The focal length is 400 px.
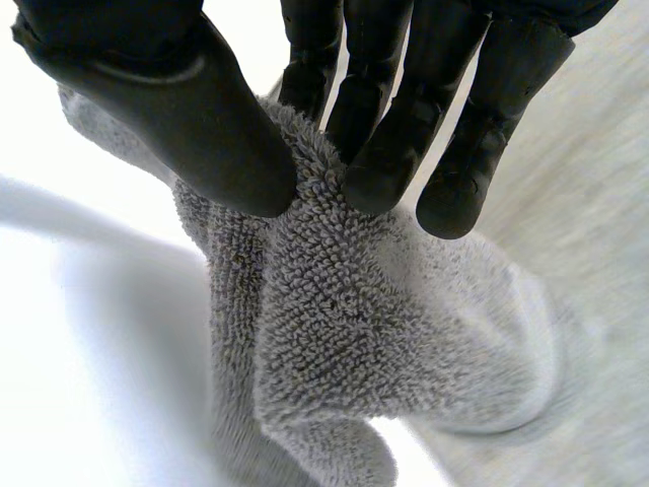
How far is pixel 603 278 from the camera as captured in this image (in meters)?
0.504

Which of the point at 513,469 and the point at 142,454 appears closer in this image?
the point at 142,454

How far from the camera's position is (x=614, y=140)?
528 mm

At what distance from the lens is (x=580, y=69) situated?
0.569m

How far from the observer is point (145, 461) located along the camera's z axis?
295 mm

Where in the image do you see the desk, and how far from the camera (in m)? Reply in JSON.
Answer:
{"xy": [82, 386], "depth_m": 0.311}

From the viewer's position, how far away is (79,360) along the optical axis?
1.067 feet

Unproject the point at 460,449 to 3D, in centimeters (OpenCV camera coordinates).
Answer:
(19.6, 29.3, 55.4)

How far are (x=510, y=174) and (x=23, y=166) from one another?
0.644 metres

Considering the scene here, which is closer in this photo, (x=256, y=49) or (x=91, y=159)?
(x=91, y=159)

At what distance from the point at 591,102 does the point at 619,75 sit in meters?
0.046

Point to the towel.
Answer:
[375, 325]

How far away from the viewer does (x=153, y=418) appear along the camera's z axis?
32.5cm

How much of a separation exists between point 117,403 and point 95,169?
36.6 cm

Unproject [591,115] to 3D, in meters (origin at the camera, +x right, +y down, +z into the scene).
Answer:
(0.376, -0.174, 0.550)

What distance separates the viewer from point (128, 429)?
0.306m

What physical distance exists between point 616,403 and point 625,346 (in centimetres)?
6.8

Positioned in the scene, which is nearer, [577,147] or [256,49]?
[577,147]

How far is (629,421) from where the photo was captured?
1.507ft
